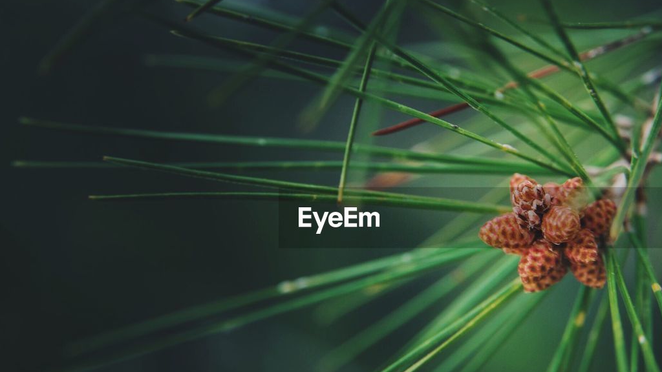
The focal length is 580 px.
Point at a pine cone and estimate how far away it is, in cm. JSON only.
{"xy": [505, 232], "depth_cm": 13.8}
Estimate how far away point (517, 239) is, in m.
0.139
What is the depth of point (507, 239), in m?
0.139
